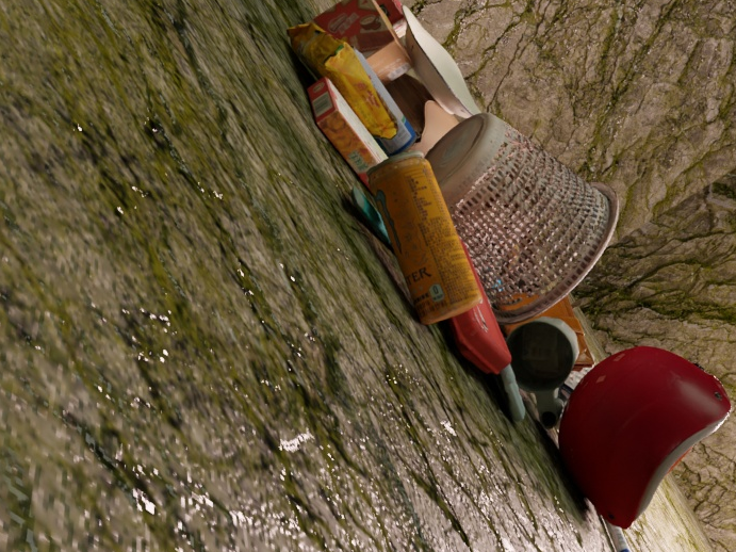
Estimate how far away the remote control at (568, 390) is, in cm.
127.4
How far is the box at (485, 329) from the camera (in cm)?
101.4
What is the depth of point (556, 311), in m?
1.27
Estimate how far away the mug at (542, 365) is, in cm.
116.4
